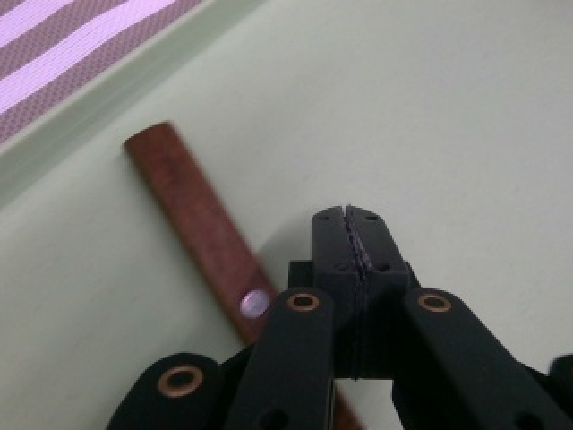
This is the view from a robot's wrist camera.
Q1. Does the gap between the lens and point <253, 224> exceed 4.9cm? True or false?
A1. True.

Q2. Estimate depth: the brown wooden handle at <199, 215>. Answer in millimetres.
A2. Maybe 115mm.

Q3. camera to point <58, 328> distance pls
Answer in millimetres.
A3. Roughly 101mm.

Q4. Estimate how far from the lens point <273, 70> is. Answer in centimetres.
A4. 14.3cm, roughly.

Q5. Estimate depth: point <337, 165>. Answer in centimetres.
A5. Approximately 12.9cm.

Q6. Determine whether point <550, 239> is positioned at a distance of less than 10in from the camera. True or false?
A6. True.

